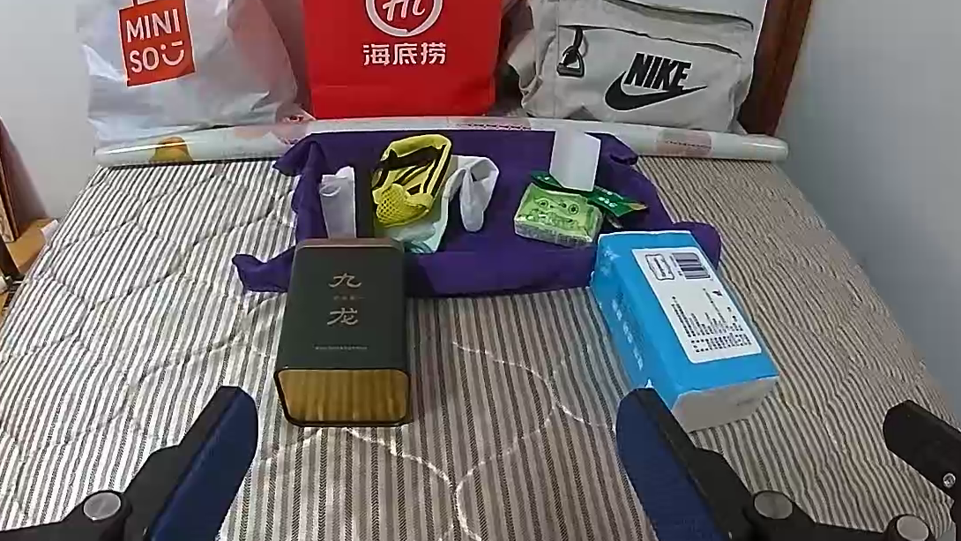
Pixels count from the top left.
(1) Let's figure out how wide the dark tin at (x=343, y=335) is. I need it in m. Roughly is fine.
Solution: Approximately 0.08 meters
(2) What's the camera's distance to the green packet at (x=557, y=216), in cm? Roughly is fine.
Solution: Approximately 47 centimeters
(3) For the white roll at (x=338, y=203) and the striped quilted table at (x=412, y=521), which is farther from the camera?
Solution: The white roll
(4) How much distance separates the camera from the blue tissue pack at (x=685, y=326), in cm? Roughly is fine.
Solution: Approximately 34 centimeters
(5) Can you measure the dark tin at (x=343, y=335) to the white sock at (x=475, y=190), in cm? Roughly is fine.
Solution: Approximately 22 centimeters
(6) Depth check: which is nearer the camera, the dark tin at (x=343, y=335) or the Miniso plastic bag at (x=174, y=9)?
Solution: The dark tin
